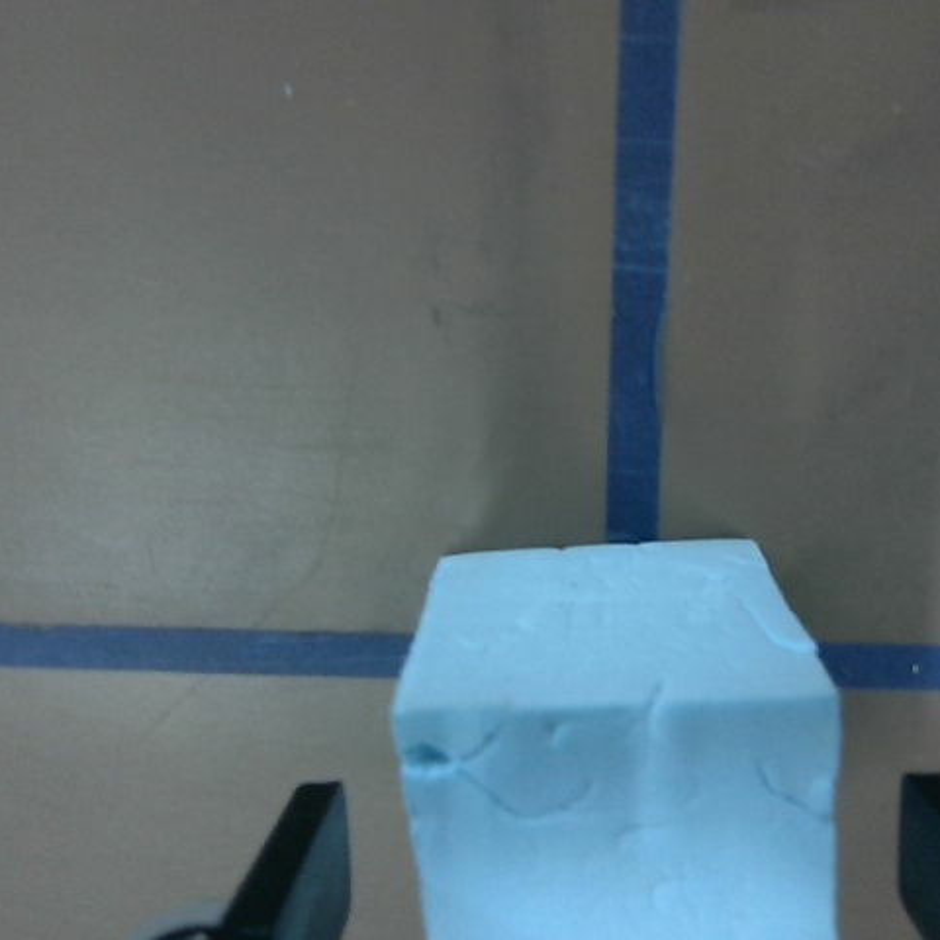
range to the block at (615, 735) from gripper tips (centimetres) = 4.5
